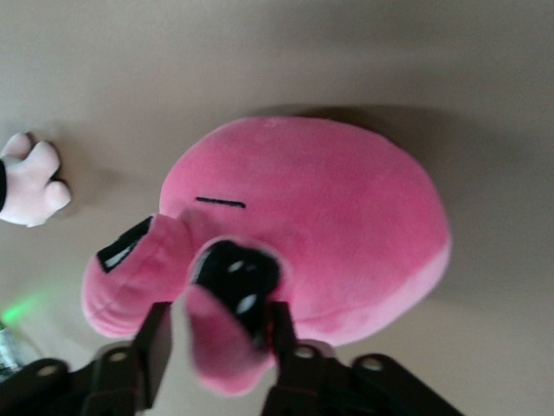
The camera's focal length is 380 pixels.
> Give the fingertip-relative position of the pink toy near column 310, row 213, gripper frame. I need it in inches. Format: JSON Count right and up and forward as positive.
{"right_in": 1.7, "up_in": 1.7, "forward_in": 1.0}
